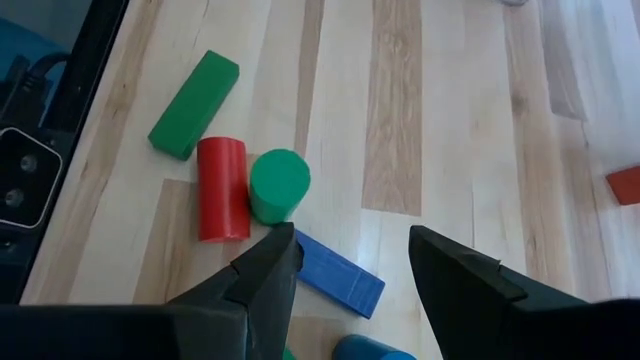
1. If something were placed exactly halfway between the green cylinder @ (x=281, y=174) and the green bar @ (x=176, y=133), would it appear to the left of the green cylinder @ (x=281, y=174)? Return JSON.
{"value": "yes"}
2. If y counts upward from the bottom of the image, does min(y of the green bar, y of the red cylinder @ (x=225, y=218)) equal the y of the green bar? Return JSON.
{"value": "no"}
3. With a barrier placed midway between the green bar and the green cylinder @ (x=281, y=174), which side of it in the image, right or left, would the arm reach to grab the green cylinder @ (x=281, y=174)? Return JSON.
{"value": "right"}
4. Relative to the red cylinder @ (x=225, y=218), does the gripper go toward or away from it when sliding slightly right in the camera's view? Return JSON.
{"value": "away from"}
